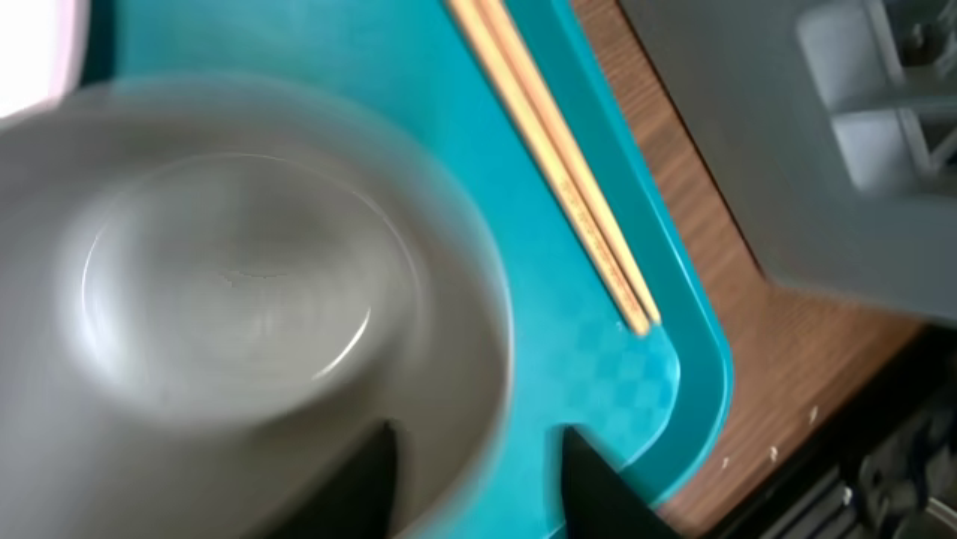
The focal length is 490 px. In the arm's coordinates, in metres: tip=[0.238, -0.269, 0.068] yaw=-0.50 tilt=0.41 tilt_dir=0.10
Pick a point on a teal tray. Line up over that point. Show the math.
Teal tray: pixel (380, 51)
Going straight down, the gripper lands at: (404, 326)
Error right in the picture ~ -0.004 m
Error up in the picture ~ 0.084 m
Picture right, in the arm's axes = (cos(yaw), sin(yaw)) = (cos(-0.50), sin(-0.50)) = (0.878, -0.479)
Picture up, in the arm's axes = (-sin(yaw), cos(yaw)) = (0.479, 0.878)
Move = error right * picture right + error up * picture up = -0.004 * (0.878, -0.479) + 0.084 * (0.479, 0.878) = (0.037, 0.076) m
Target = tip + move = (0.238, -0.269) + (0.037, 0.076) = (0.275, -0.193) m
Length of the move = sqrt(0.037**2 + 0.076**2) = 0.085 m
Lined up before moving (within 0.02 m)? 0.085 >= 0.02, so no
